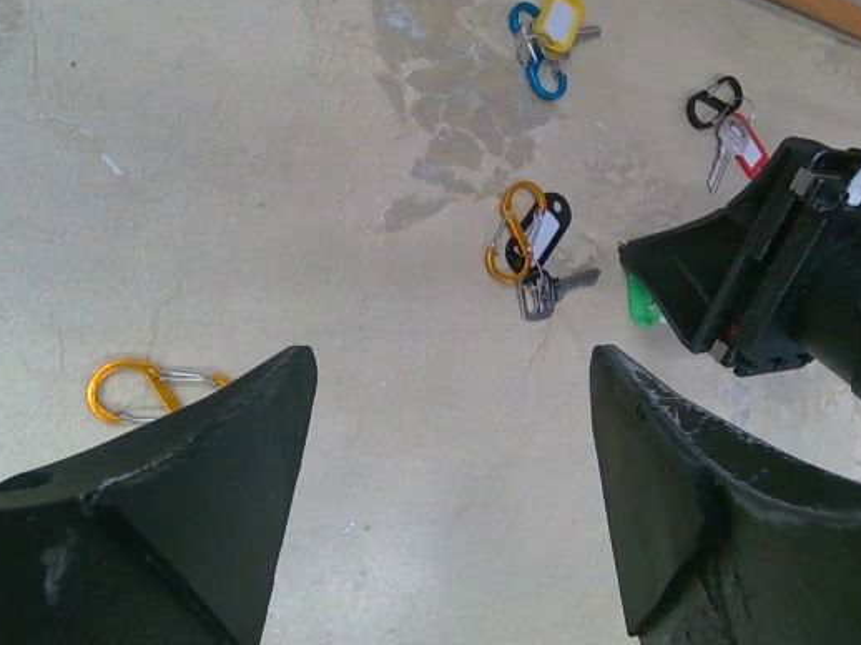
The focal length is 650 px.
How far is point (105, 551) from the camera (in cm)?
6.5
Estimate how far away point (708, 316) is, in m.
0.279
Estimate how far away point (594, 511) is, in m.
0.327
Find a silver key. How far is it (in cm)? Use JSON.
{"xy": [732, 133], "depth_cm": 40.4}
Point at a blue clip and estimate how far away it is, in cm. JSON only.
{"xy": [529, 54], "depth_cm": 32.6}
